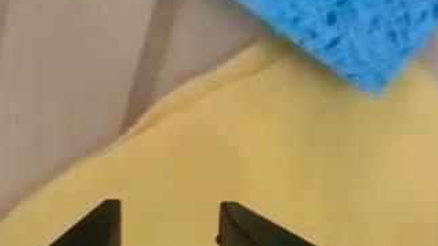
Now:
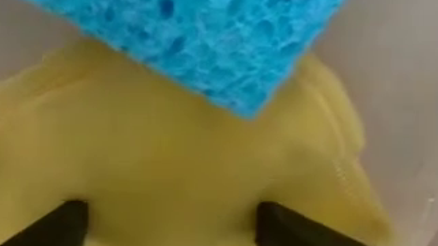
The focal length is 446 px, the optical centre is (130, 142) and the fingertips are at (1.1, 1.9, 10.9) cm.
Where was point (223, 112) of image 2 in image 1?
[356, 95]
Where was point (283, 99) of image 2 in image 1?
[399, 88]
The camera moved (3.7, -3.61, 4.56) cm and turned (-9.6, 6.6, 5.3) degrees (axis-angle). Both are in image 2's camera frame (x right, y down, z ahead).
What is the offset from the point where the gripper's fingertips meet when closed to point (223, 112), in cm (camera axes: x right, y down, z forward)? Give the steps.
Same point in image 1: (356, 95)
Lens distortion: small
Corrected for the turn = (356, 95) rotated by (9.6, -6.6, -5.3) degrees = (293, 3)
Parallax in y = 3 - 112 = -109 px
Pixels from centre = 3 - 142 = -139 px
Depth = (focal length × move down - pixels from centre × move ahead) / parallax = (446 × (-3.61) - (-139) × 4.56) / (-109) = (-1610.06 - (-633.84)) / (-109) = -976.22 / (-109) = 9.0 cm
Right of the camera = (x - centre x) × depth / focal length = (223 - 130) × 9.0 / 446 = 1.9 cm
Down from the camera = (y - centre y) × depth / focal length = (112 - 142) × 9.0 / 446 = -0.6 cm
From the fingertips = (right, down, depth) - fingertips = (1.9, -0.6, 9.0) - (1.1, 1.9, 10.9) = (0.8, -2.5, -1.9) cm
Between the fingers? no
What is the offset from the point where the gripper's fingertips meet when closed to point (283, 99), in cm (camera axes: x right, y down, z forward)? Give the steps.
Same point in image 1: (399, 88)
Lens distortion: small
Corrected for the turn = (399, 88) rotated by (9.6, -6.6, -5.3) degrees = (333, -7)
Parallax in y = -7 - 99 = -106 px
Pixels from centre = -7 - 142 = -149 px
Depth = (focal length × move down - pixels from centre × move ahead) / parallax = (446 × (-3.61) - (-149) × 4.56) / (-106) = (-1610.06 - (-679.44)) / (-106) = -930.62 / (-106) = 8.8 cm
Right of the camera = (x - centre x) × depth / focal length = (283 - 130) × 8.8 / 446 = 3.0 cm
Down from the camera = (y - centre y) × depth / focal length = (99 - 142) × 8.8 / 446 = -0.8 cm
From the fingertips = (right, down, depth) - fingertips = (3.0, -0.8, 8.8) - (1.1, 1.9, 10.9) = (1.9, -2.7, -2.1) cm
Between the fingers? no
